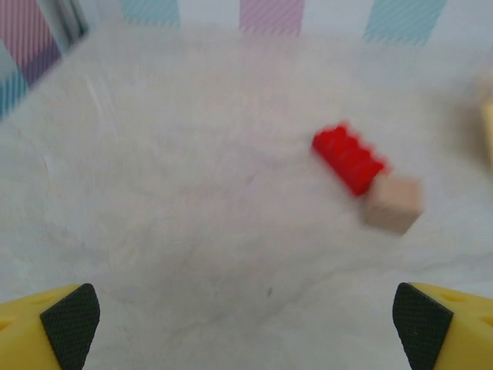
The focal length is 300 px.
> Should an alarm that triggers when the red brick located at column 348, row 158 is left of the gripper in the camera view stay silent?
Yes
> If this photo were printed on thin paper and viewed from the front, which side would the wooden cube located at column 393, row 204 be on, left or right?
Right
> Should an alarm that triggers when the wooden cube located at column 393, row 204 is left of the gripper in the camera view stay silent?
Yes
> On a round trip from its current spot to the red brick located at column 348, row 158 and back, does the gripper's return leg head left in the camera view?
Yes
